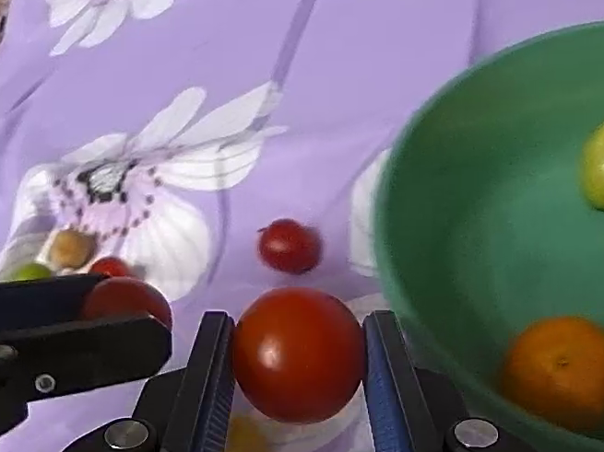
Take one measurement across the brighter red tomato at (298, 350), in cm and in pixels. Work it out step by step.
Actual size ≈ 2.8 cm
Edge pixels: (298, 287), (298, 423)
Size in pixels = 423 - 287 = 136 px
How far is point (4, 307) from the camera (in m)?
0.151
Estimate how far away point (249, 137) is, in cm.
38.3
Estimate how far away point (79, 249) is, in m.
0.358
